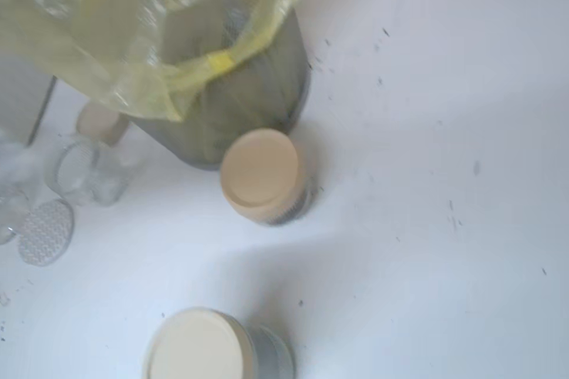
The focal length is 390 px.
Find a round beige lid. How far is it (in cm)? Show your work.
Pixel: (198, 368)
Edges: (142, 373), (253, 373)
Apparent size = 253 - 142 = 111 px
Real size ≈ 8.3 cm
Distance from the camera = focal length · real size / apparent size = 390 · 8.3 / 111 = 29.2 cm
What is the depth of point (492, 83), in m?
0.412
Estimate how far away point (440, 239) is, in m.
0.370
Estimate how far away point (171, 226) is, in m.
0.475
